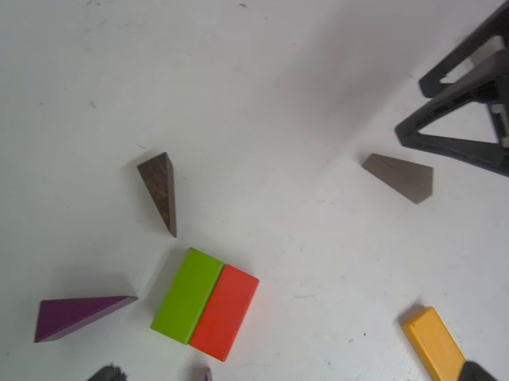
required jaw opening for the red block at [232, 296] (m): 0.03
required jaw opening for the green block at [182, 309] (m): 0.03
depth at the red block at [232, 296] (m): 0.25
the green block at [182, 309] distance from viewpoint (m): 0.25
